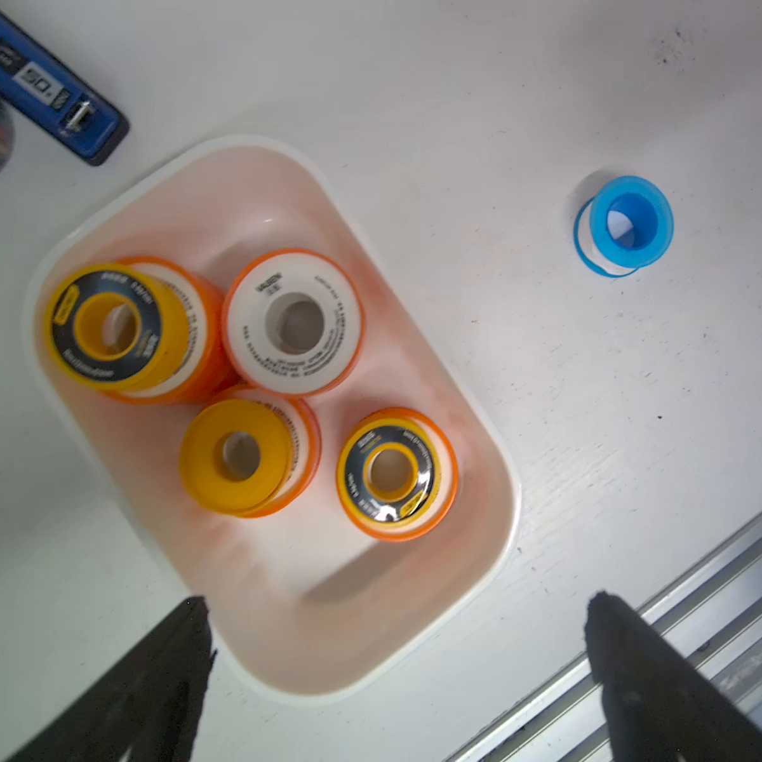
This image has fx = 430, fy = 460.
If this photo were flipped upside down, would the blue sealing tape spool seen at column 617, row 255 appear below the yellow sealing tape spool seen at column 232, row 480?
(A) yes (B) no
A
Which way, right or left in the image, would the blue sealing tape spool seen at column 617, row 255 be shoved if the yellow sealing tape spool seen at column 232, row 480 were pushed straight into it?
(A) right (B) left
A
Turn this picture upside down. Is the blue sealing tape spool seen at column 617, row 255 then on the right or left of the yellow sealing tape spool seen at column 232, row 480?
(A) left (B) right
A
